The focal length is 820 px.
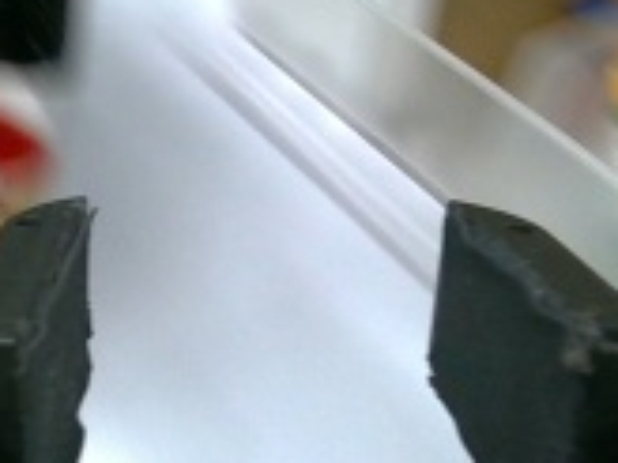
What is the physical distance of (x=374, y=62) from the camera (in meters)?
0.250

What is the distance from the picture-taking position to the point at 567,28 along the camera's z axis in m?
0.222

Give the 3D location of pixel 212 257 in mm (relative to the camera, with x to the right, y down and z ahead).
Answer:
(-28, 8, 235)

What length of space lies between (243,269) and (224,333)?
0.89 inches

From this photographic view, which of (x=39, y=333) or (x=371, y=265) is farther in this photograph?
(x=371, y=265)

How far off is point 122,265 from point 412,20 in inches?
4.61

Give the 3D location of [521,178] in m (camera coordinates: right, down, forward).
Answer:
(0.054, -0.014, 0.224)

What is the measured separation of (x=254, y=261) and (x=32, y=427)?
6.52 inches

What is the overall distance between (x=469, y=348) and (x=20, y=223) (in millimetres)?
53

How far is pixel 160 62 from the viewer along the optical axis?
29.3 cm

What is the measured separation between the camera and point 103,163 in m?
0.255

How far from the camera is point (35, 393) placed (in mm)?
71

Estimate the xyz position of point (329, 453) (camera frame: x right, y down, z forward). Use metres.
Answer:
(0.004, 0.053, 0.199)

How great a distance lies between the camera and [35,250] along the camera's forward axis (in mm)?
84

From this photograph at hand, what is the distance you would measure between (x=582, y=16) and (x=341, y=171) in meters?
0.081

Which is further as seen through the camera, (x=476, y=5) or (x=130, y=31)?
(x=130, y=31)

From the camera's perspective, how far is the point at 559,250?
92mm

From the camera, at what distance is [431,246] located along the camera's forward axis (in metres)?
0.249

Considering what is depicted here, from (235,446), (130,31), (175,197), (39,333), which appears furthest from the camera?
(130,31)

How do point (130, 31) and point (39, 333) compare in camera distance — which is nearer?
point (39, 333)

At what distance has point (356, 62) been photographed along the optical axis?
0.848 ft

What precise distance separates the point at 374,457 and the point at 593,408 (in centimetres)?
13.0

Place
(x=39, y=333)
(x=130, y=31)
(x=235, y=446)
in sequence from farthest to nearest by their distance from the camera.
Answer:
1. (x=130, y=31)
2. (x=235, y=446)
3. (x=39, y=333)
